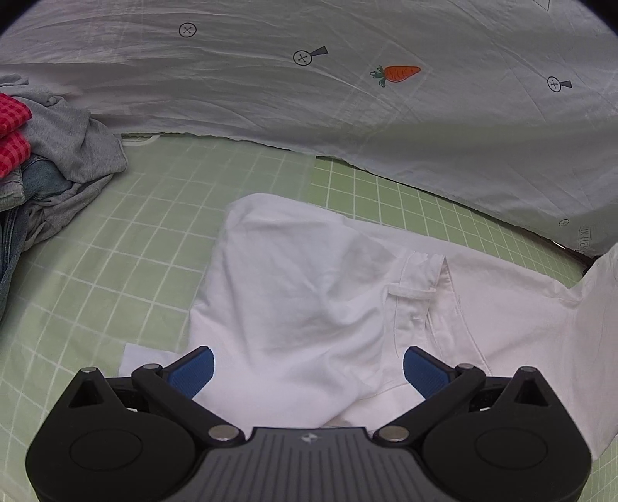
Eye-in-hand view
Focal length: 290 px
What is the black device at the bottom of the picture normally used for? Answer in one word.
Gripping

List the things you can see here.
A black gripper with blue pads, a white garment, a green gridded surface, a pile of grey, blue and red checked fabric, and a pale cloth with a carrot print.

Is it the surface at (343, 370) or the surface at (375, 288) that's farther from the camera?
the surface at (375, 288)

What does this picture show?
A gripper is held over a white garment lying on a green surface with a grid of lines, with more fabric to the left and a pale printed cloth behind.

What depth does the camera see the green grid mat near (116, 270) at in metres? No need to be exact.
about 0.25 m

